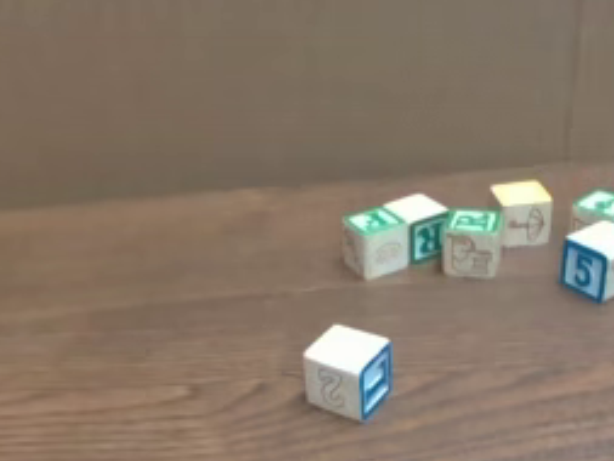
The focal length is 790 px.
**Question:** Is the separation between point (367, 122) and the camera under 0.4 m? (yes/no)
**Answer:** No.

**Question:** Estimate the distance between the camera and point (520, 294). (in m)
**Answer:** 0.452 m.

**Question:** Depth difference? point (476, 149) vs. point (374, 418). (in m)
**Answer:** 0.253 m.

**Question:** As seen in the photo, which lies farther from the camera: point (583, 3) or point (382, 348)?
**Answer:** Point (583, 3).

**Question:** If you stretched a string from point (374, 418) straight to point (367, 122), how long would it be in m?
**Answer:** 0.299 m.

**Question:** Depth estimate for point (304, 311), please. (in m)
**Answer:** 0.454 m.

